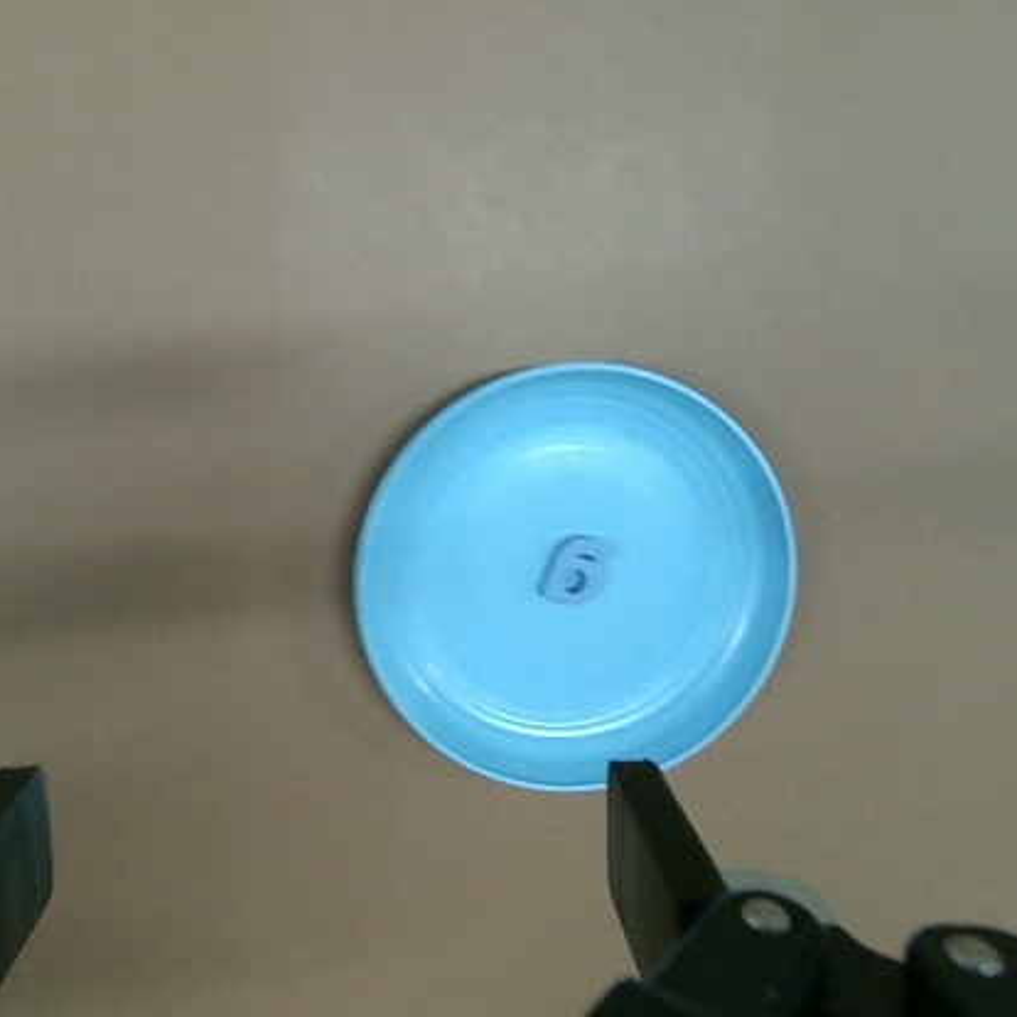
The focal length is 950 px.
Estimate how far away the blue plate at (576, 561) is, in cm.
42.8
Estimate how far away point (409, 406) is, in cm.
43.4
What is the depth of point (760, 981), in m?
0.094
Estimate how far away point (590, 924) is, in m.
0.475
